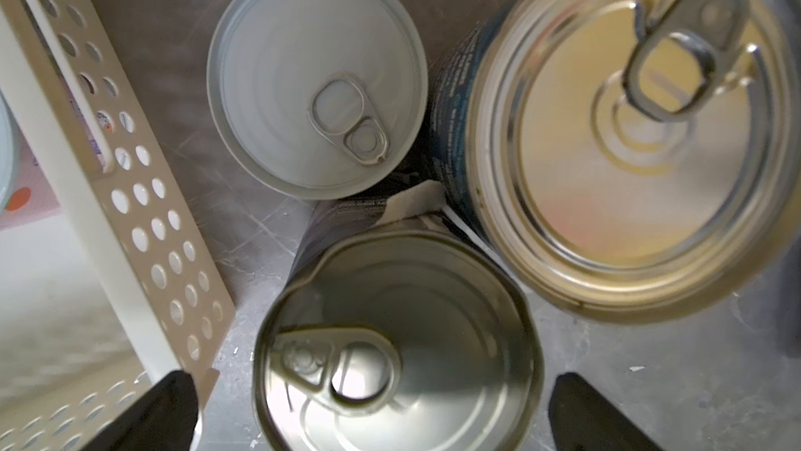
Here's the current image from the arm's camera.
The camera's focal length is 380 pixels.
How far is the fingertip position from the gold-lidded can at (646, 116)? 9.2 cm
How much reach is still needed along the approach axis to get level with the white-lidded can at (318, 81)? 7.0 cm
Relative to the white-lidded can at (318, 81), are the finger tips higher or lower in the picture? Lower
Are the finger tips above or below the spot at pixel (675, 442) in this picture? Above
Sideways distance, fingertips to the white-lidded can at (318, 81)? Left: 1.7 cm
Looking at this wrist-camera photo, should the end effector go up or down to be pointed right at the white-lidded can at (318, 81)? Up
